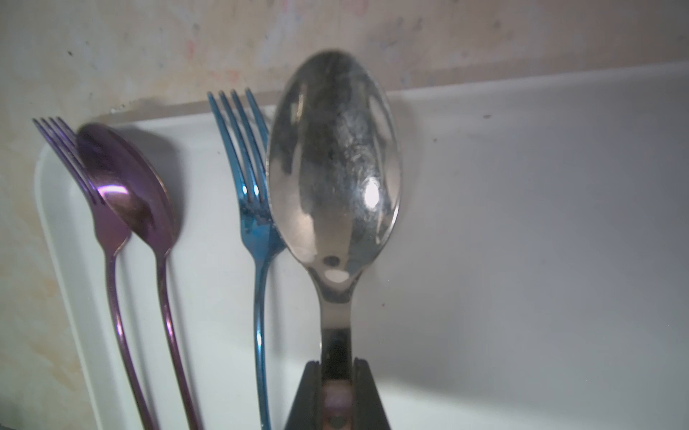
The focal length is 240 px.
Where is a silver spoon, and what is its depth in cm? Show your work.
Pixel: (333, 153)
Opposite edges: (277, 227), (394, 222)
Size in pixels = √((394 − 277)² + (227 − 222)²) = 117 px
Physical size ≈ 3.7 cm
Depth = focal length × physical size / size in pixels = 240 × 3.7 / 117 = 7.6 cm
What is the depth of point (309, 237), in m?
0.077
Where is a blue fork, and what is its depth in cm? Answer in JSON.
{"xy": [262, 239], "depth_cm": 9.2}
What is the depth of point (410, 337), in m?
0.091
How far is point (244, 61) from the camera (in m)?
0.092
